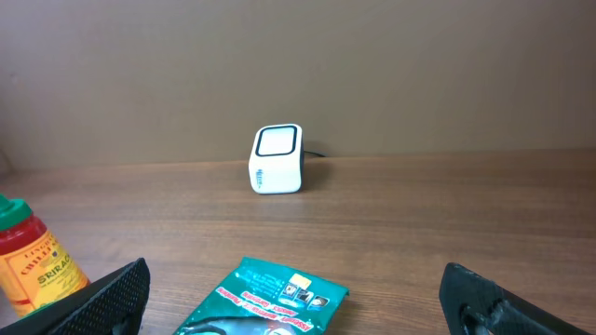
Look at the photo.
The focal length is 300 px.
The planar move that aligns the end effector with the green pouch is 0.025 m left and 0.173 m down.
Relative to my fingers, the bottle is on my left.
